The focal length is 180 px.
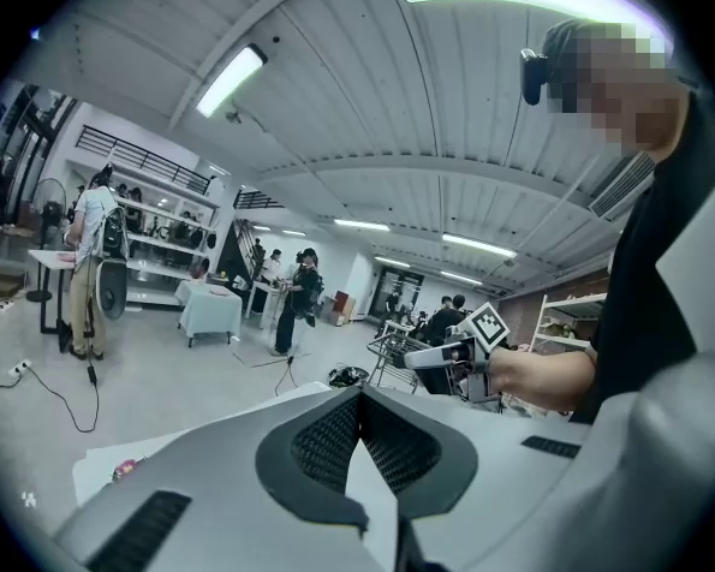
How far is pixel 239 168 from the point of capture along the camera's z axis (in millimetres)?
2878

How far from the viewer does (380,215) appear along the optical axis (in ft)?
12.682

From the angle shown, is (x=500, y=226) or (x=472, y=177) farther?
(x=500, y=226)

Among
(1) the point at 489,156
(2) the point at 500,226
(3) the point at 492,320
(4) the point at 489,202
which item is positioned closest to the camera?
(3) the point at 492,320

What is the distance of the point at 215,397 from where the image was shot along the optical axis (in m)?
1.157

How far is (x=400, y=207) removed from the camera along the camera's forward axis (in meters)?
3.232

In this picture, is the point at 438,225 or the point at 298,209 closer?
the point at 438,225

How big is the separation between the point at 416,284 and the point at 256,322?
3735 mm

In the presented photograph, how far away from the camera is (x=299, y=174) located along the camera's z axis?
274.6 centimetres

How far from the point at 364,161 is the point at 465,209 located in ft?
5.584

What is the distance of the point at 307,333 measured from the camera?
3703 mm

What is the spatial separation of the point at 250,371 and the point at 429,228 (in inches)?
157.73

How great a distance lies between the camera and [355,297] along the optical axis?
488.5 cm

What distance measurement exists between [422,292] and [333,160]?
3.557m

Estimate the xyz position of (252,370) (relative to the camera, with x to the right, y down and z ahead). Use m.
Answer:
(-1.194, 0.957, 1.772)

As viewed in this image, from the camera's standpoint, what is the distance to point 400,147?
1.826 m

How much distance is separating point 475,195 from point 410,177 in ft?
3.065

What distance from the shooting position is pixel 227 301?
1920 millimetres

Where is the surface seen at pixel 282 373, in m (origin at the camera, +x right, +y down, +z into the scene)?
(-0.909, 1.057, 1.975)

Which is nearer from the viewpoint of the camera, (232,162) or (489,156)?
(489,156)

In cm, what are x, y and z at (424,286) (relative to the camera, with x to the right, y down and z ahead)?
(172.7, 0.7, 450.0)

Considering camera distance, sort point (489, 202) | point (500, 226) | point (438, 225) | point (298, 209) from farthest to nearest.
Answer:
point (298, 209) > point (438, 225) > point (500, 226) > point (489, 202)

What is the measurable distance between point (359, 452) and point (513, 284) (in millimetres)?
5434
